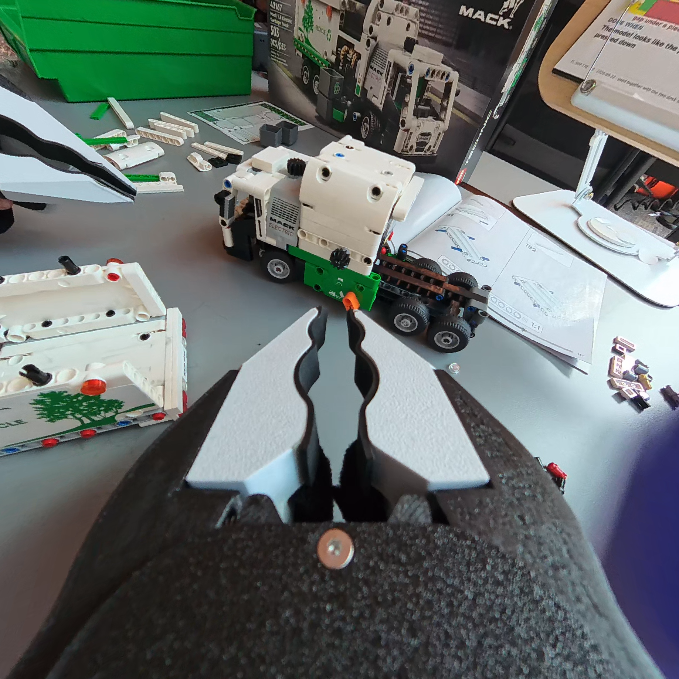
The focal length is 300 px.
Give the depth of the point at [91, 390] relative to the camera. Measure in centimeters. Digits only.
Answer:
11.9
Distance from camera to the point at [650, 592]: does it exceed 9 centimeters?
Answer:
Yes.
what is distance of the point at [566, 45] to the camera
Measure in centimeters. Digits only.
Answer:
31.7
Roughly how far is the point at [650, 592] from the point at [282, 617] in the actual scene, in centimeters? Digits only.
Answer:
22.2
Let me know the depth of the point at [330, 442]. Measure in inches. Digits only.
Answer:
6.9
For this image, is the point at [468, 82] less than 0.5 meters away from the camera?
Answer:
Yes.
